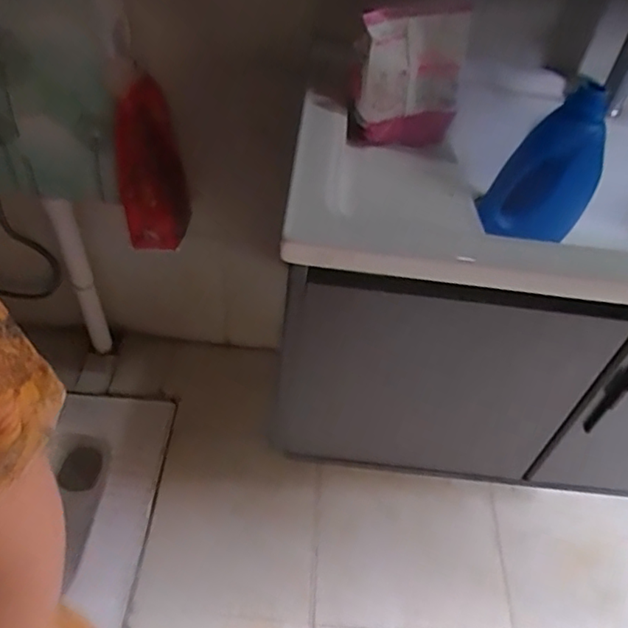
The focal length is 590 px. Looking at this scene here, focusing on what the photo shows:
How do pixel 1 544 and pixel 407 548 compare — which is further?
pixel 407 548

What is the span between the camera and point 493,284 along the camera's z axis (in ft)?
2.31

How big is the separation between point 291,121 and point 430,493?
0.84m

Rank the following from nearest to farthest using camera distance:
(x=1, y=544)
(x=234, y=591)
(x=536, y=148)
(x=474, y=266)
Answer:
(x=1, y=544), (x=474, y=266), (x=536, y=148), (x=234, y=591)

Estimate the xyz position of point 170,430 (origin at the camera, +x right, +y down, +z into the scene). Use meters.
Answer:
(-0.351, 0.286, 1.449)

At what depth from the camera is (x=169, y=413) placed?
1471mm

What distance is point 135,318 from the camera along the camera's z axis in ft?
5.00

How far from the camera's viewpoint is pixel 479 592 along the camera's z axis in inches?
47.44

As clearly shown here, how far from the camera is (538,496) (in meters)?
1.29

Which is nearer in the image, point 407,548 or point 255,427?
point 407,548

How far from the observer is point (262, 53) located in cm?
102.8

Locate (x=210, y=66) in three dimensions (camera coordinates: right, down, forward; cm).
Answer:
(-18.7, -44.8, 107.1)

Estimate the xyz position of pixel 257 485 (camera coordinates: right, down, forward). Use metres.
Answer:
(-0.128, 0.389, 1.345)

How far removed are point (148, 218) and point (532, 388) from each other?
28.97 inches

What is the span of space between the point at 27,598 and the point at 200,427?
1.21 metres

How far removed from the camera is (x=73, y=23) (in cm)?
91.5

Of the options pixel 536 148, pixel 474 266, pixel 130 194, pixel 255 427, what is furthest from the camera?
pixel 255 427

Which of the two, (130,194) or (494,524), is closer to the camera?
(130,194)

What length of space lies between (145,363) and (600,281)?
1149 mm

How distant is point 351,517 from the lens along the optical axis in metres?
1.28

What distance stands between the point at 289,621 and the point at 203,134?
3.212 ft

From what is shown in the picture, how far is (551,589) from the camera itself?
47.25 inches

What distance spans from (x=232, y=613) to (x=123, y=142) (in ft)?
3.03
